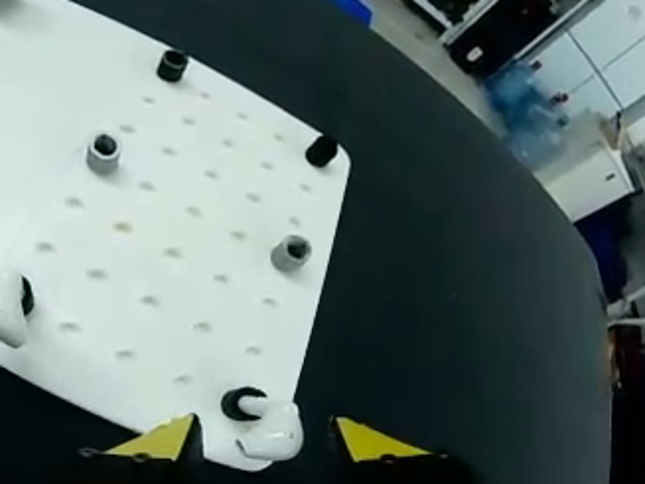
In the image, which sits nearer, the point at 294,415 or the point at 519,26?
the point at 294,415

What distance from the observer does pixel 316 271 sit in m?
0.172

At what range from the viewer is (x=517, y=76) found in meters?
2.541

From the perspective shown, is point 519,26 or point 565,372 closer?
point 565,372

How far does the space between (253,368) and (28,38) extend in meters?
0.173

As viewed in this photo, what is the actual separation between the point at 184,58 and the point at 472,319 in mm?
208

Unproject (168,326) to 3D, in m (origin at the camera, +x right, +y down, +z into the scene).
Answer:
(-0.050, 0.028, 0.127)

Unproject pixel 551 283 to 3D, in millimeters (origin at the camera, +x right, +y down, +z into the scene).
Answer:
(205, 34, 329)

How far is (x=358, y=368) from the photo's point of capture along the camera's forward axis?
0.173 meters

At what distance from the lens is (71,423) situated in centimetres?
10.2

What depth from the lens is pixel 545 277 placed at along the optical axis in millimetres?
325

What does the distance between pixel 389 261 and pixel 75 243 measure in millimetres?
148

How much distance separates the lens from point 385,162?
0.248 m

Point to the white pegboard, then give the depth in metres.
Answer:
(160, 242), 0.138 metres

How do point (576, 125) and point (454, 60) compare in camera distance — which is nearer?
point (576, 125)

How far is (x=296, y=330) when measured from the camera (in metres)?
0.155

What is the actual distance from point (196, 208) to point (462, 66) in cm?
303.4

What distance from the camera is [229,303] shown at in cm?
14.4
